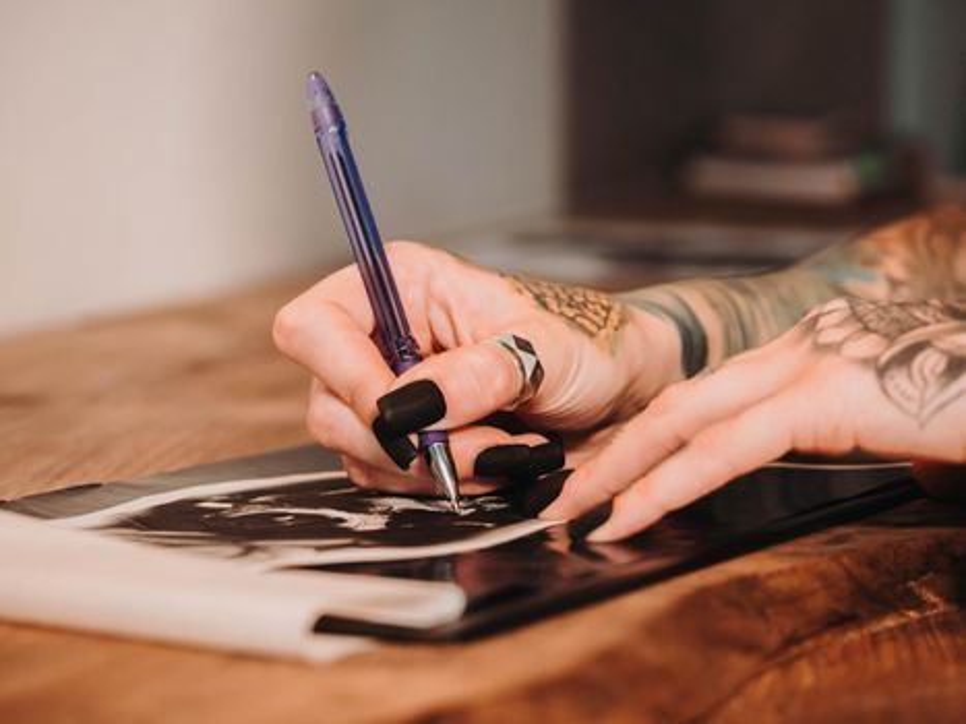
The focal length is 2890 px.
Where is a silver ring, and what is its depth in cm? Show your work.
Pixel: (524, 367)
Opposite edges: (516, 336), (530, 398)
Span in pixels = √((530 - 516)² + (398 - 336)²) = 64 px
Actual span ≈ 2.0 cm
Depth = focal length × actual span / span in pixels = 2890 × 2.0 / 64 = 90.3 cm
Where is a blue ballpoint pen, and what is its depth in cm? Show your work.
Pixel: (375, 263)
Opposite edges: (313, 73), (454, 507)
Span in pixels = √((454 - 313)² + (507 - 73)²) = 456 px
Actual span ≈ 14.4 cm
Depth = focal length × actual span / span in pixels = 2890 × 14.4 / 456 = 91.3 cm
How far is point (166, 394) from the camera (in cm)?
110.0
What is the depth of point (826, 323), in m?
0.886
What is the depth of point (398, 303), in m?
0.915
